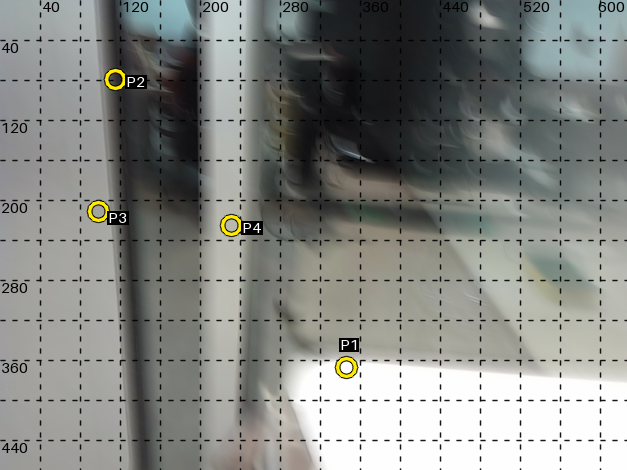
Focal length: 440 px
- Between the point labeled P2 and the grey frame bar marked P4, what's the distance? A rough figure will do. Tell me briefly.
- Estimated: 0.15 m.
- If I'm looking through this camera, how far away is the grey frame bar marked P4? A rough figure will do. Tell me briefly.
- Approximately 0.37 m.
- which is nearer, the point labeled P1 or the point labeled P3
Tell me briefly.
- I'd say the point labeled P3.
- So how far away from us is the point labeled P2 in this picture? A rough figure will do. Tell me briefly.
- About 0.35 m.
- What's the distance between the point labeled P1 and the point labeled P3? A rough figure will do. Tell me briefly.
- Around 0.28 m.
